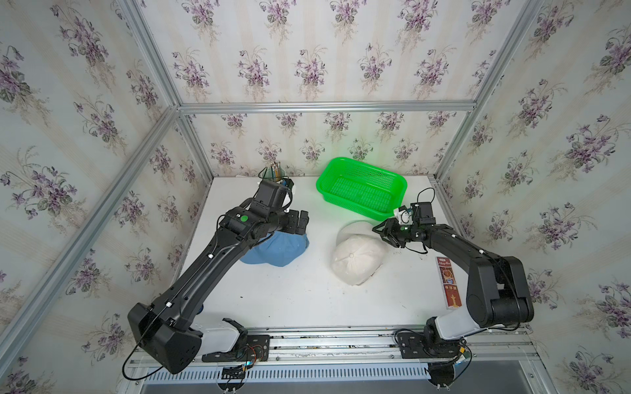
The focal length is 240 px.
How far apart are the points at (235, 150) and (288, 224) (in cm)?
66.1
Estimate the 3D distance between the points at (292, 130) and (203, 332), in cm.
83.6
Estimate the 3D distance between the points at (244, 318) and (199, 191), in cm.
62.9
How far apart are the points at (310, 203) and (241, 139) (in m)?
0.44
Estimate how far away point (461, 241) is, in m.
0.58
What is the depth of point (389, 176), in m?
1.12
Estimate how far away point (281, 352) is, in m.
0.74
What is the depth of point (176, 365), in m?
0.40
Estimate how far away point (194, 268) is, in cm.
43.5
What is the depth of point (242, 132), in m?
1.08
